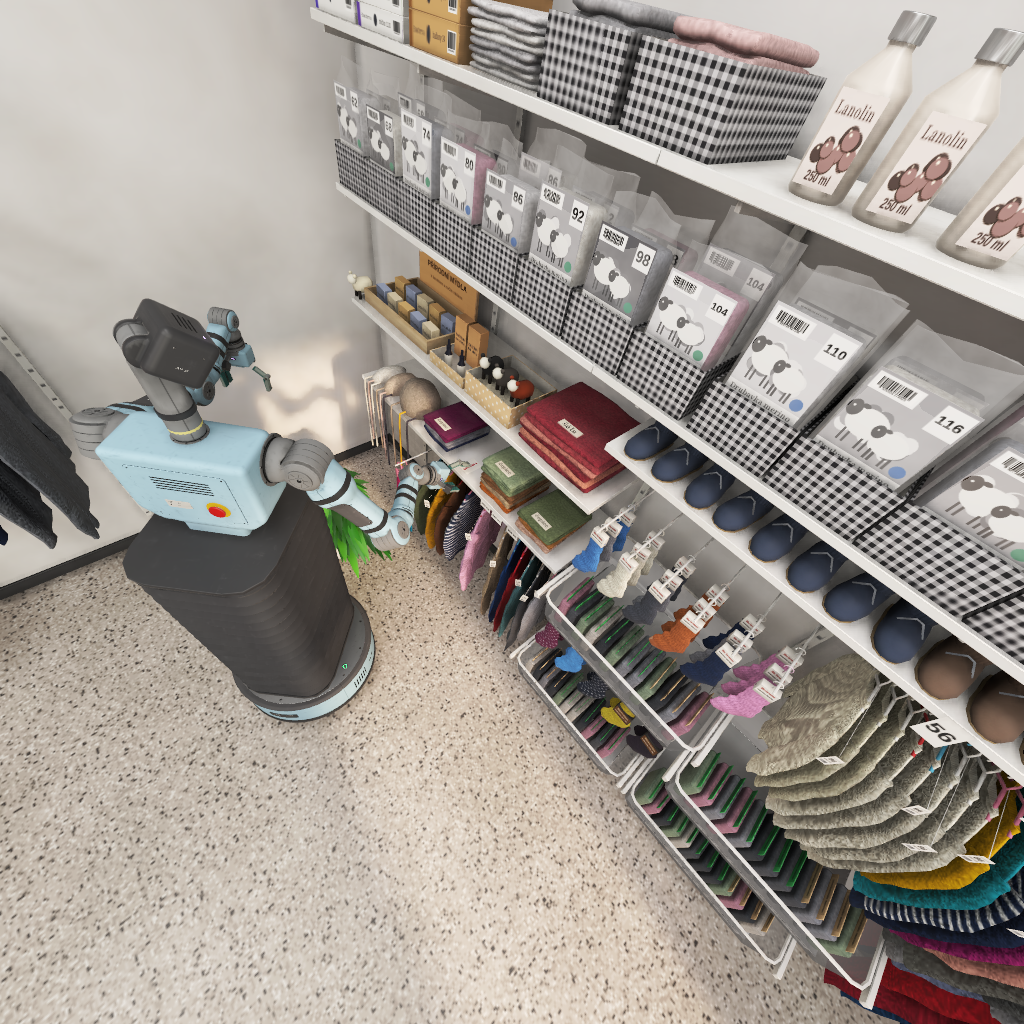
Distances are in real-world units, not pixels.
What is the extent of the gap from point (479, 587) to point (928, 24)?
2.063m

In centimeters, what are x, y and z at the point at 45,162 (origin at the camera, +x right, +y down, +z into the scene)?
(-126.5, -94.7, 115.4)

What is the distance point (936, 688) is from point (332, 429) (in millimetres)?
2513

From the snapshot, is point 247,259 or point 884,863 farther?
point 247,259

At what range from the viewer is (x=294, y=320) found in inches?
73.31

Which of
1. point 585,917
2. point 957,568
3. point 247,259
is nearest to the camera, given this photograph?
point 957,568

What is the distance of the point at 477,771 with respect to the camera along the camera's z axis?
66.64 inches

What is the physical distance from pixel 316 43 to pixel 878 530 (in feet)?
6.661

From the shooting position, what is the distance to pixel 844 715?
80.2 cm

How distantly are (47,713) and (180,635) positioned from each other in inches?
17.80

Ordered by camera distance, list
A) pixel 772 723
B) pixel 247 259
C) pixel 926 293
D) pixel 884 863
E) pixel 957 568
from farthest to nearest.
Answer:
pixel 247 259
pixel 772 723
pixel 884 863
pixel 926 293
pixel 957 568

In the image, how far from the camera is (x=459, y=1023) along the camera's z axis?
4.208 ft

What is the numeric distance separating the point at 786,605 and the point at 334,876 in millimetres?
1685

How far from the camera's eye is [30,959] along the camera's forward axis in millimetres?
1233

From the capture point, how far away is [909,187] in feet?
1.522

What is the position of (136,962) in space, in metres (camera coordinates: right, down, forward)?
(-1.111, 1.333, 1.260)

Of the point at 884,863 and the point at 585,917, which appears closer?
the point at 884,863

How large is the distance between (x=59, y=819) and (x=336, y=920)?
3.250 ft

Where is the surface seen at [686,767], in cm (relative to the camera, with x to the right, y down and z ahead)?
(53.4, 78.2, 130.3)

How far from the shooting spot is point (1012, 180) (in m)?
0.409

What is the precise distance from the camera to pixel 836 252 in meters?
0.751

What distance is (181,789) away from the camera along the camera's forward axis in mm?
1519

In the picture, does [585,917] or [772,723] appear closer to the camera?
[772,723]
